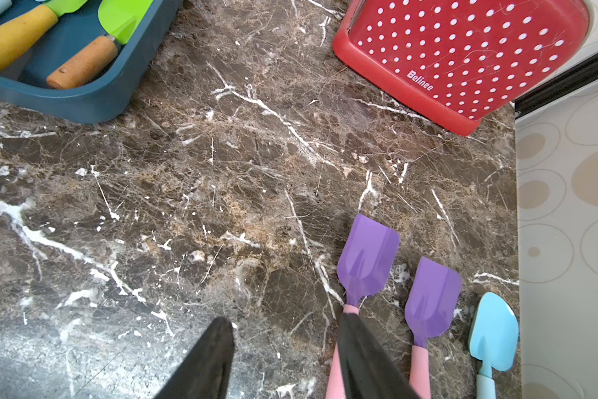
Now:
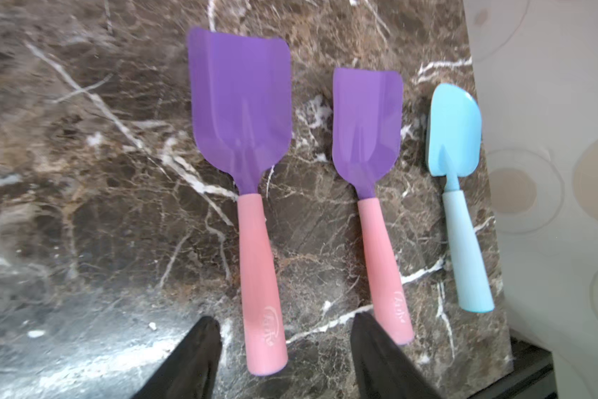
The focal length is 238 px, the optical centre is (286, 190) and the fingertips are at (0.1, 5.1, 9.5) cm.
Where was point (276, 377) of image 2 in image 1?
out of view
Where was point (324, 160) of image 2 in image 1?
[397, 306]
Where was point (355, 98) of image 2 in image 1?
[428, 277]
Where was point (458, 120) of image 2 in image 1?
[499, 324]
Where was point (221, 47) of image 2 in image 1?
[366, 225]
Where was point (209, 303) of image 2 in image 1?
[308, 360]
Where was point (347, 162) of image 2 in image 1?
[412, 314]
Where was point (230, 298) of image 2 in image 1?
[319, 364]
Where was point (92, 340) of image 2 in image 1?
[251, 344]
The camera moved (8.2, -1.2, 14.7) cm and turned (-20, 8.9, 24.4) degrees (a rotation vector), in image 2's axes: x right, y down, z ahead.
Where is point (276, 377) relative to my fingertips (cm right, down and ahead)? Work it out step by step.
Match in image 1: out of view, so can't triangulate
Depth ~ 17.4 cm
Right of the camera ~ -0.7 cm
Down from the camera ~ 12.7 cm
From the fingertips = (right, down, depth) - fingertips = (-0.7, 12.7, 17.4) - (0.1, 5.1, 9.5) = (-0.8, 7.6, 7.9) cm
If I closed now, would that point be between the fingertips? no
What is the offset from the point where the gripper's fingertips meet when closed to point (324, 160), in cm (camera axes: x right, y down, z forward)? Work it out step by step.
Match in image 1: (397, 306)
Lens distortion: small, but non-square pixels can throw off triangulation
Depth ~ 20.2 cm
Right of the camera ~ 3.3 cm
Down from the camera ~ -2.4 cm
From the fingertips = (right, down, depth) - fingertips = (3.3, -2.4, 20.2) - (0.1, 5.1, 9.5) = (3.2, -7.5, 10.7) cm
If I closed now, would that point be between the fingertips? no
